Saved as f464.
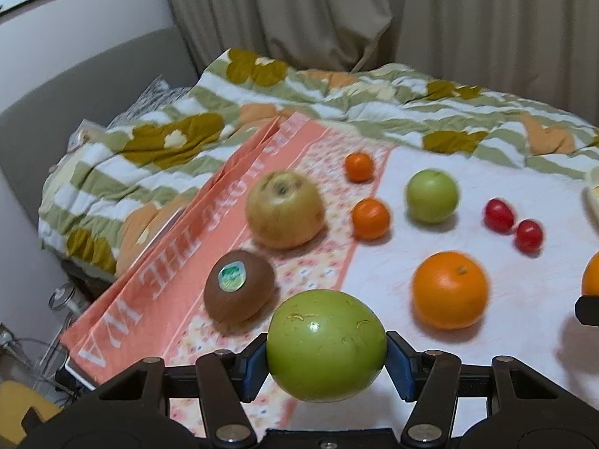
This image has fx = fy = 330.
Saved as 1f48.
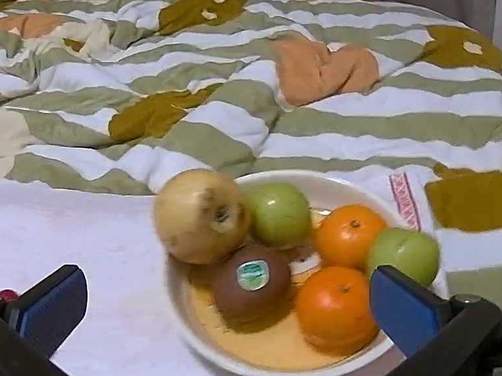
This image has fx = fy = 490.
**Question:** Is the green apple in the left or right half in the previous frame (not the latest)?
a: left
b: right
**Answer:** b

